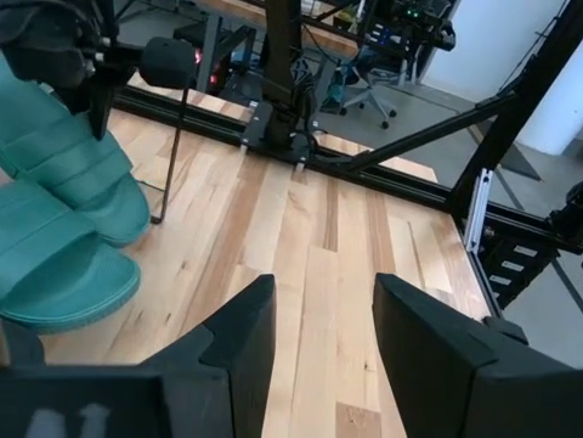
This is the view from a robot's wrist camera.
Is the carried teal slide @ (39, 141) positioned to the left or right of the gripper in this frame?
Left.
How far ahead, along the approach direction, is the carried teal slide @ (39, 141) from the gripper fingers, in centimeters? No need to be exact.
Around 23 centimeters.
